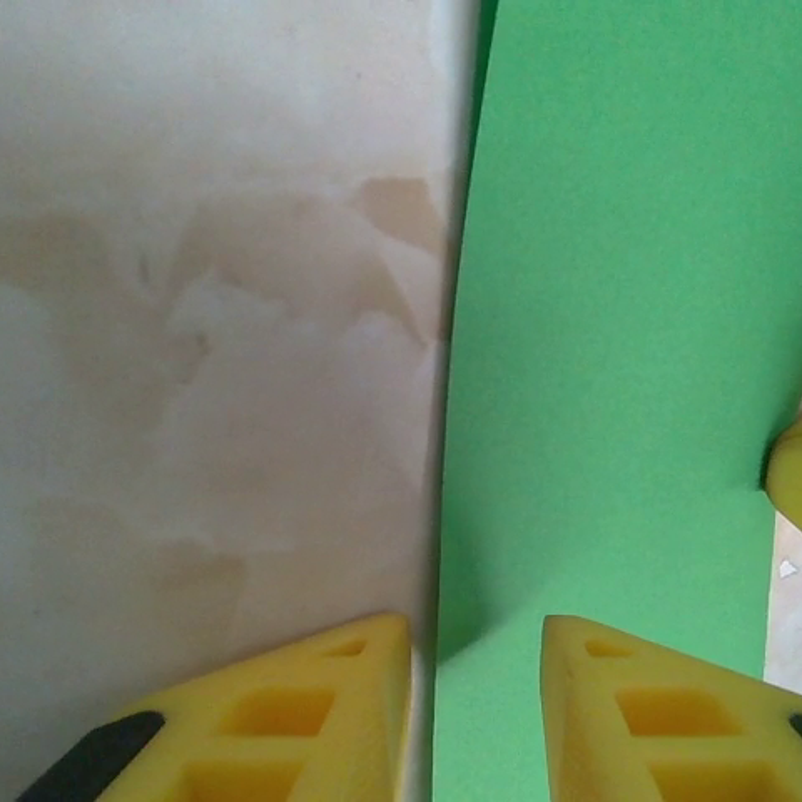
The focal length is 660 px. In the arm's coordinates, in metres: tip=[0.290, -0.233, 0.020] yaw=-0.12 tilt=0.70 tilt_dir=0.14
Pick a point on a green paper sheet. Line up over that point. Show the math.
Green paper sheet: at (672, 154)
Going straight down, the gripper lands at: (453, 629)
Offset right in the image ≈ 0.040 m
Offset up in the image ≈ 0.068 m
Image right, in the arm's axes = (cos(yaw), sin(yaw)) = (cos(-0.12), sin(-0.12)) = (0.993, -0.120)
Image up, in the arm's axes = (-sin(yaw), cos(yaw)) = (0.120, 0.993)
Move = offset right * image right + offset up * image up = 0.040 * (0.993, -0.120) + 0.068 * (0.120, 0.993) = (0.048, 0.063) m
Target = tip + move = (0.290, -0.233) + (0.048, 0.063) = (0.338, -0.170) m
Length of the move = sqrt(0.048^2 + 0.063^2) = 0.079 m
Already lined up (within 0.02 m)? 0.079 >= 0.02, so no
